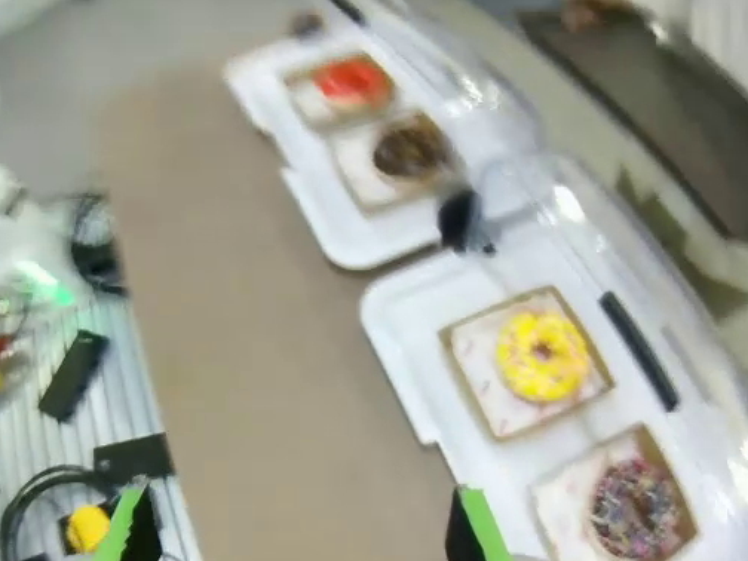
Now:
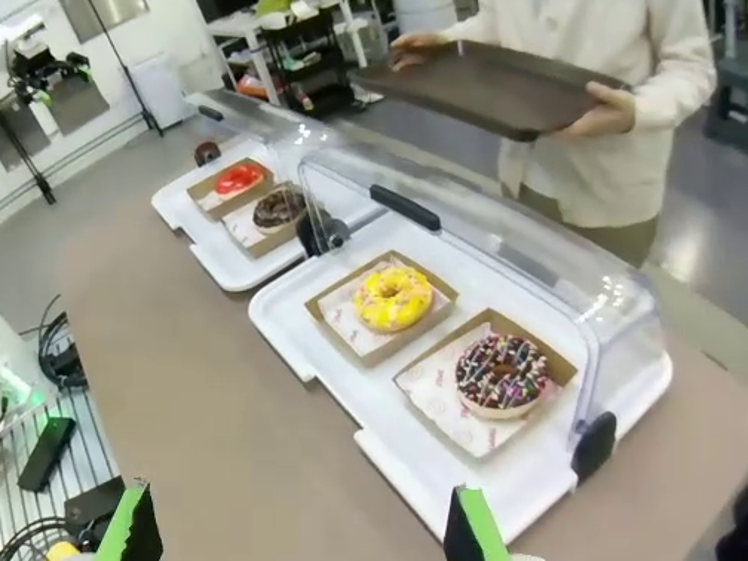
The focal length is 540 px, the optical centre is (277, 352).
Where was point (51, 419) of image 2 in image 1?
[82, 330]
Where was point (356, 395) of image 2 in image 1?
[476, 477]
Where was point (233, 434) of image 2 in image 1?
[324, 478]
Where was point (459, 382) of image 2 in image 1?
[593, 514]
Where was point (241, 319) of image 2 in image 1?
[347, 311]
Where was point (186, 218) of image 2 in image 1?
[277, 120]
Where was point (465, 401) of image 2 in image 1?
[589, 530]
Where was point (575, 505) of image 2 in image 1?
out of view
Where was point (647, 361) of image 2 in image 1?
out of view
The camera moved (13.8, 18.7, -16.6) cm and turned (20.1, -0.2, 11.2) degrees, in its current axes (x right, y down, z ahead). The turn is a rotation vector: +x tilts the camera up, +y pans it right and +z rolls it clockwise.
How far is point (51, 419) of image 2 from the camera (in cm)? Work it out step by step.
Match in image 1: (82, 330)
Lens distortion: too large to triangulate
Depth ≈ 94.3 cm
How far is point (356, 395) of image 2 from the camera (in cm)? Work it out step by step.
Match in image 1: (476, 477)
Lens distortion: too large to triangulate
Depth ≈ 57.6 cm
